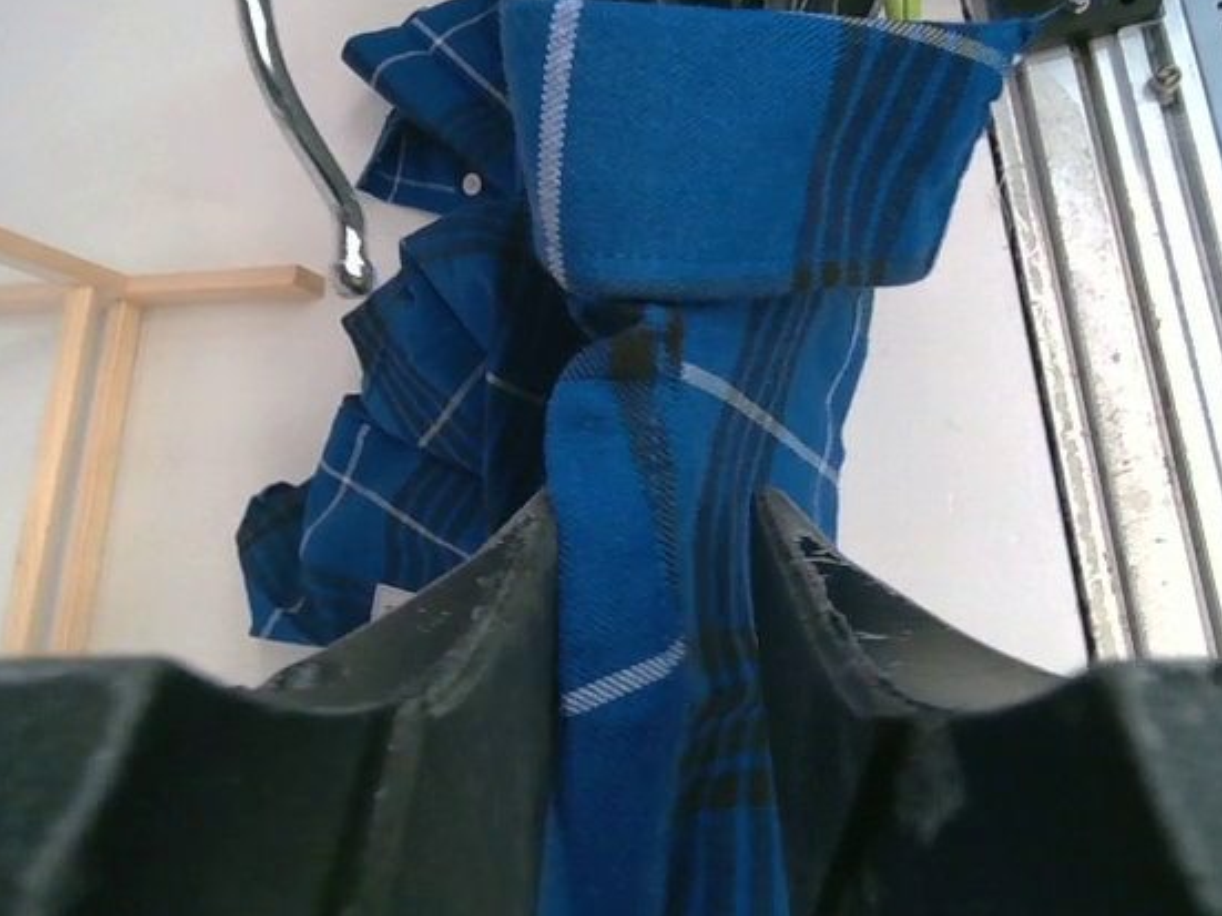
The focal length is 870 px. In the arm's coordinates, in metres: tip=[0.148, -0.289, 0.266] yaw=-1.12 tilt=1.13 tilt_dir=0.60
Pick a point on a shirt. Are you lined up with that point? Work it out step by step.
Shirt: pixel (668, 644)
Spot straight below the gripper: (659, 510)
Gap right in the picture ≈ 0.007 m
Gap up in the picture ≈ -0.021 m
Picture right, in the arm's axes = (cos(yaw), sin(yaw)) = (cos(-1.12), sin(-1.12)) = (0.436, -0.900)
Picture up, in the arm's axes = (-sin(yaw), cos(yaw)) = (0.900, 0.436)
Move = gap right × picture right + gap up × picture up = 0.007 × (0.436, -0.900) + (-0.021) × (0.900, 0.436) = (-0.016, -0.015) m
Target = tip + move = (0.148, -0.289) + (-0.016, -0.015) = (0.132, -0.304) m
Distance to move = √((-0.016)² + (-0.015)²) = 0.022 m
Lined up (within 0.02 m)? 0.022 ≥ 0.02, so no
